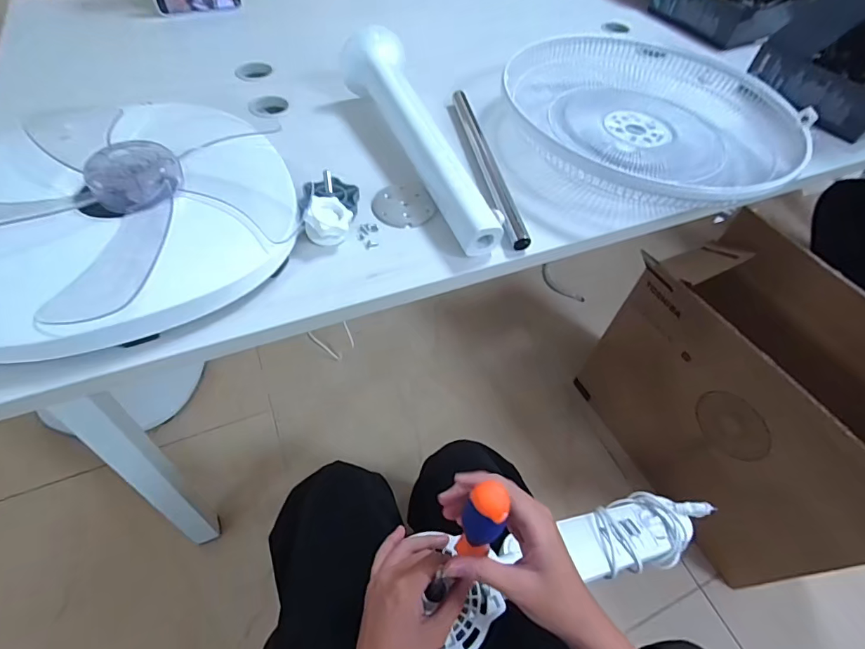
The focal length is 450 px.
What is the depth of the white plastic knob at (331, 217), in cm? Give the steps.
Edges: (326, 196), (326, 246)
Real span ~ 6.1 cm
Span in pixels = 246 - 196 = 50 px
Depth = focal length * real span / span in pixels = 450 * 6.1 / 50 = 54.9 cm
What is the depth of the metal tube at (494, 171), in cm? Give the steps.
Edges: (456, 90), (524, 250)
Real span ~ 25.3 cm
Span in pixels = sqrt((524 - 456)**2 + (250 - 90)**2) = 174 px
Depth = focal length * real span / span in pixels = 450 * 25.3 / 174 = 65.4 cm
